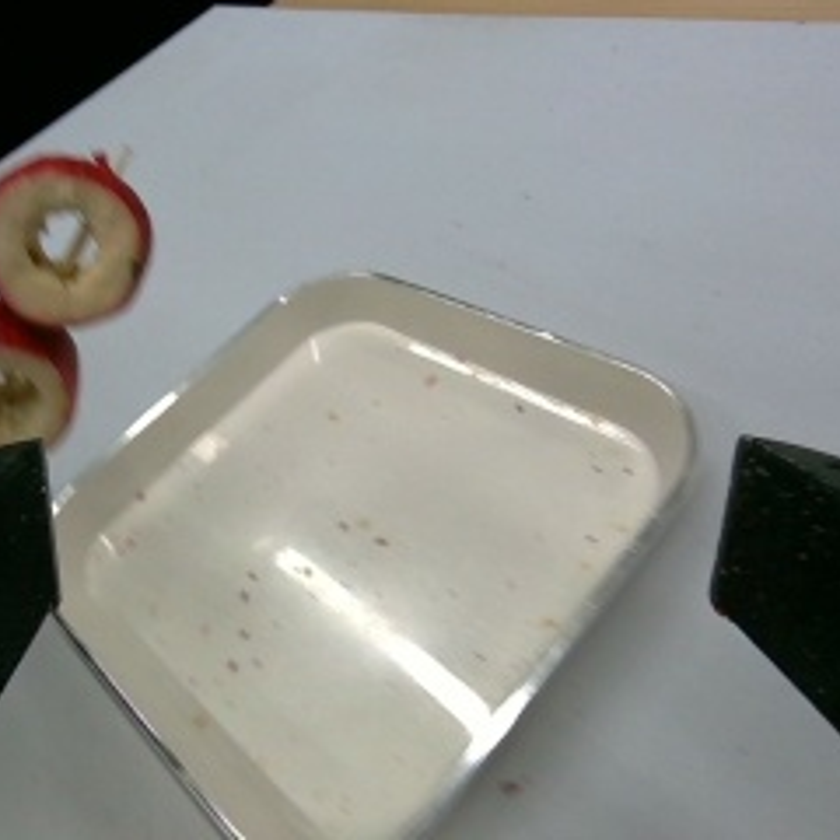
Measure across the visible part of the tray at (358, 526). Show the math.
Physical size ≈ 15.1 cm
Opposite edges: (168, 762), (511, 324)
Size in the image = √((511 − 168)² + (762 − 324)²) = 556 px
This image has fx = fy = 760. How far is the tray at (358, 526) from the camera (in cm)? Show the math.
Depth = focal length × physical size ÷ size in the image = 760 × 15.1 ÷ 556 = 20.6 cm
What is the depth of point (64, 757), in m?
0.202
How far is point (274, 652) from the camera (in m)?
0.199
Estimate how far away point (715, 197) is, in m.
0.260
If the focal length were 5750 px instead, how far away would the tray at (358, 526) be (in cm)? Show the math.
Depth = focal length × physical size ÷ size in the image = 5750 × 15.1 ÷ 556 = 156.2 cm
